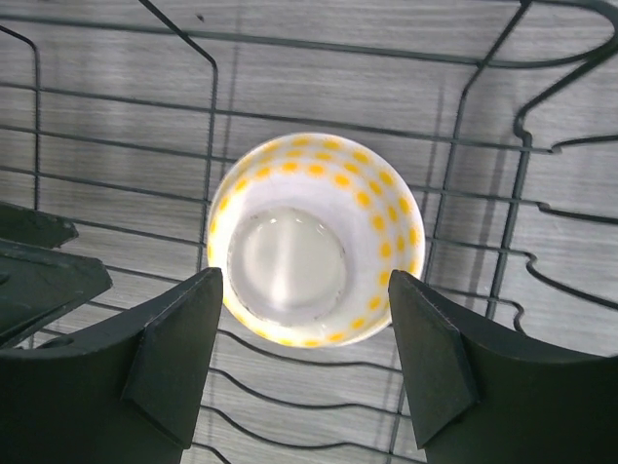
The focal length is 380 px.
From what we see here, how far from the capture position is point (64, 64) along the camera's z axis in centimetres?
25.3

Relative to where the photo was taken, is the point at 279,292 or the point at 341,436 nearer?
the point at 279,292

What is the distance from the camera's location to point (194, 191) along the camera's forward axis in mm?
247

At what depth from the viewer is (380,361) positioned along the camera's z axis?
0.785ft

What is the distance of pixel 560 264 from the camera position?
0.213 m

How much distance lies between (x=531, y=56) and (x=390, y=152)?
0.089 metres

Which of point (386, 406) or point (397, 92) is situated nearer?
point (397, 92)

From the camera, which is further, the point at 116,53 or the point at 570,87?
the point at 116,53

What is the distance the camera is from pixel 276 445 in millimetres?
261

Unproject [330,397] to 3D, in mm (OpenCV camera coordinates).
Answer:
(14, 108, 249)

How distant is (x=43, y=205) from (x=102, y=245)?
0.054 meters

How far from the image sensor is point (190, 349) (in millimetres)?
111

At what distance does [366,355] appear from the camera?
241mm

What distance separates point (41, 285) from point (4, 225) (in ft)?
0.269

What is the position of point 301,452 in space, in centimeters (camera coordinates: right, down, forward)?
(-0.5, 15.0, 25.8)

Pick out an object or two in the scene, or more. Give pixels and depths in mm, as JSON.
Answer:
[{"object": "bowl", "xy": [314, 238], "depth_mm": 159}]

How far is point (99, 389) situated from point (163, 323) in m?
0.027

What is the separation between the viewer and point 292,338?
17.3cm
